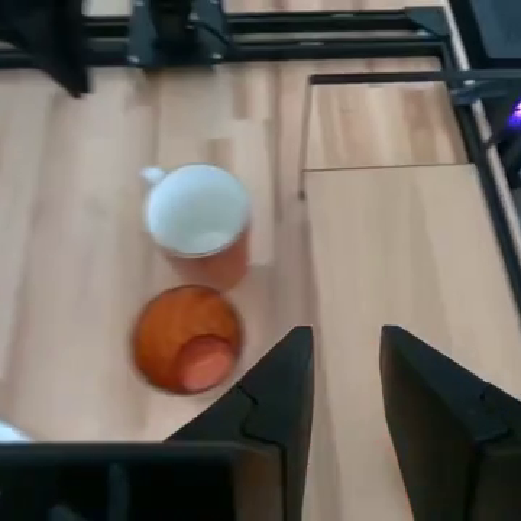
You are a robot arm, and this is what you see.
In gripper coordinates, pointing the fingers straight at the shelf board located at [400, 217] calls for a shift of 8.6 cm right and 7.5 cm down.
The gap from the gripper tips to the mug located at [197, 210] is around 33.0 cm.
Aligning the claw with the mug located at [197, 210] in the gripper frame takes 10.9 cm left and 4.5 cm down.
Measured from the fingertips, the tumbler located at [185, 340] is 35.9 cm away.
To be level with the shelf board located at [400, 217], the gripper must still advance 39.5 cm.
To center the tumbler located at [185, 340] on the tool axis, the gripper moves 12.6 cm left and 16.6 cm down.
